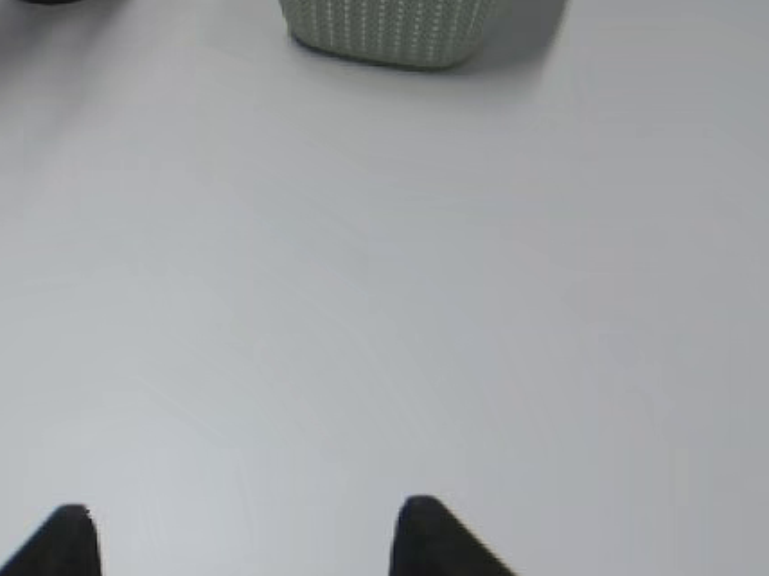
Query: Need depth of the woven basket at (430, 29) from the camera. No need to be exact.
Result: 49 centimeters
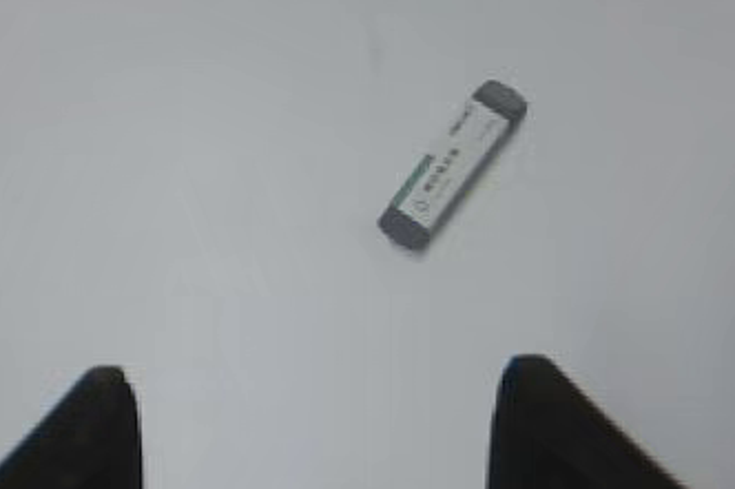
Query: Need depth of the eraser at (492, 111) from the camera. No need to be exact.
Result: 35 centimeters
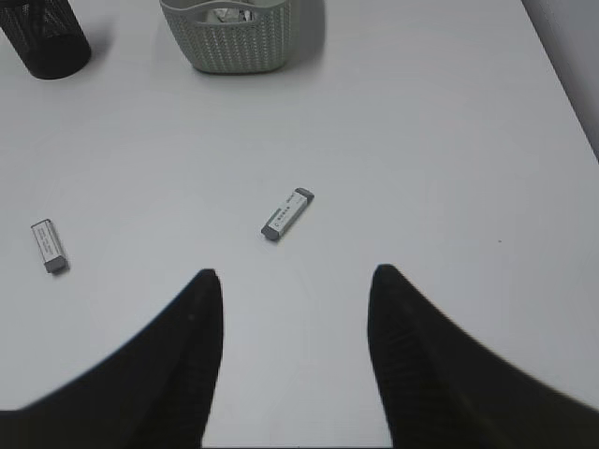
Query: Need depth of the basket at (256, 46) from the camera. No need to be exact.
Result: 49 centimeters
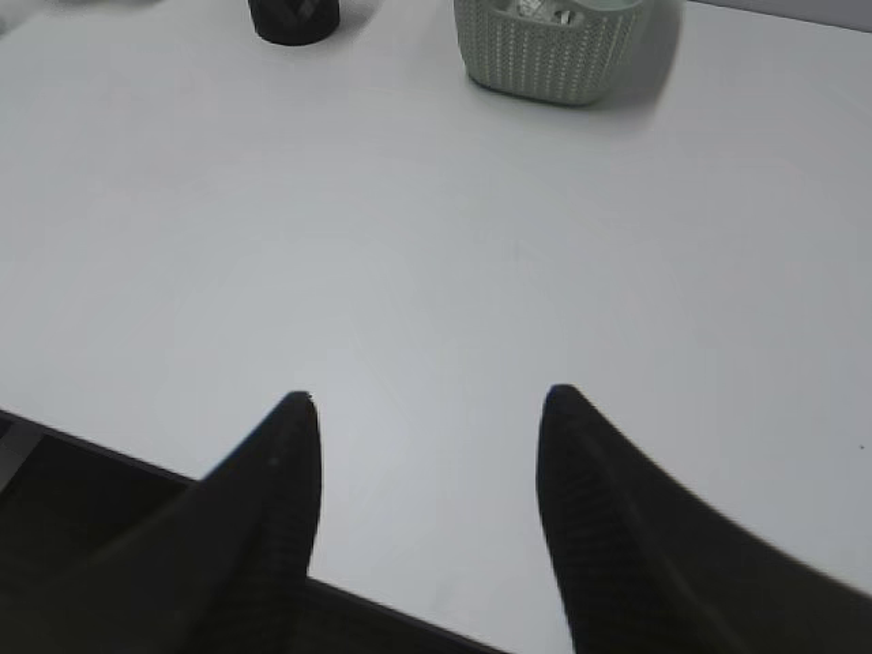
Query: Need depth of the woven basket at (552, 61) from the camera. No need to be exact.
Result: 49 centimeters
